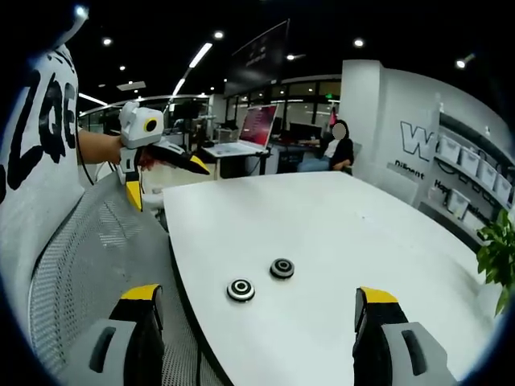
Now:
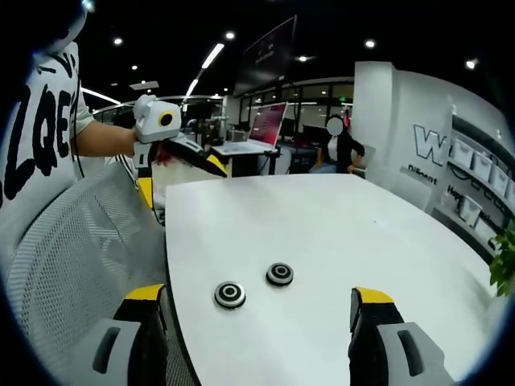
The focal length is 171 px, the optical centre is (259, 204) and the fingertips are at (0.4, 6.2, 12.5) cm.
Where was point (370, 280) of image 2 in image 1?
[364, 273]
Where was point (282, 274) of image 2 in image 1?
[284, 268]
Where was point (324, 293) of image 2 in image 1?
[323, 284]
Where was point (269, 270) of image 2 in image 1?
[273, 265]
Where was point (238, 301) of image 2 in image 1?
[249, 295]
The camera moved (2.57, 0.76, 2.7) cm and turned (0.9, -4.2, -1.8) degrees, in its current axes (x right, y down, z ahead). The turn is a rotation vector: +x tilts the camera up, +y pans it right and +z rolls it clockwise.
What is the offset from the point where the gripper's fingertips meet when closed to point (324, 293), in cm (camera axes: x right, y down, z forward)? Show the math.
Same point in image 1: (323, 284)
Lens distortion: too large to triangulate
Depth ≈ 23.8 cm
Right of the camera ≈ 10.8 cm
Down from the camera ≈ 14.5 cm
Offset = (right, down, depth) - fingertips = (10.8, 14.5, 23.8) - (0.4, 6.2, 12.5) = (10.4, 8.3, 11.3) cm
Is that point where the fingertips would close? no
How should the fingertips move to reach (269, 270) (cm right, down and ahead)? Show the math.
Same point in image 1: (273, 265)
Lens distortion: small
With the camera's turn undone = (273, 265) rotated by (-0.9, 4.2, 1.8) degrees = (284, 269)
Parallax in x = 284 - 269 = 15 px
Pixels from centre = 284 - 259 = 25 px
Depth = (focal length * move right - pixels from centre * move ahead) / parallax = (171 * 2.57 - 25 * 2.7) / 15 = (439.47 - 67.5) / 15 = 371.97 / 15 = 24.8 cm
Right of the camera ≈ 1.7 cm
Down from the camera ≈ 10.1 cm
Offset = (right, down, depth) - fingertips = (1.7, 10.1, 24.8) - (0.4, 6.2, 12.5) = (1.3, 3.9, 12.3) cm
Is that point where the fingertips would close? no
